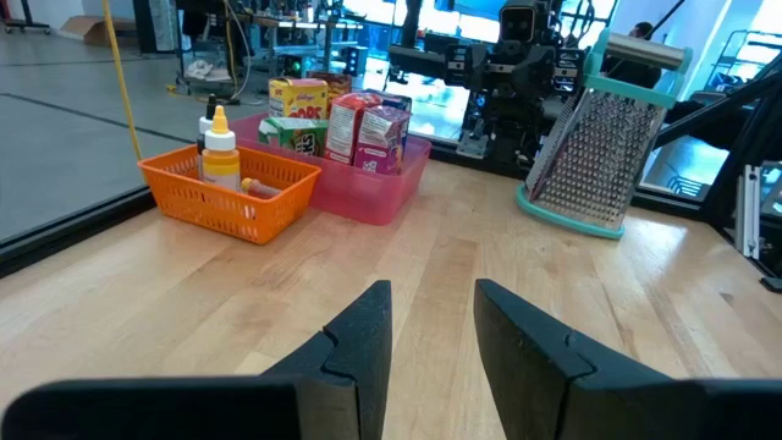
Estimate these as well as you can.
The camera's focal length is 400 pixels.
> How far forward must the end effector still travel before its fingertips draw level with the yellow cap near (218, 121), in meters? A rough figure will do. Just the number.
0.29
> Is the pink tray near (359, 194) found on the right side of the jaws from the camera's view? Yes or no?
no
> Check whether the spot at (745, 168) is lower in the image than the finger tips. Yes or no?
no
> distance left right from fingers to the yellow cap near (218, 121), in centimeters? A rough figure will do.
left by 18
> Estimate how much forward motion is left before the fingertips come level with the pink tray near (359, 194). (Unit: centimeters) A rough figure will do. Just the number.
36
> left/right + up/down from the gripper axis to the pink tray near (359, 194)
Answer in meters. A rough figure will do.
left by 0.05 / down by 0.07
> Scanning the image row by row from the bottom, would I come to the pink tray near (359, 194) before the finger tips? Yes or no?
no
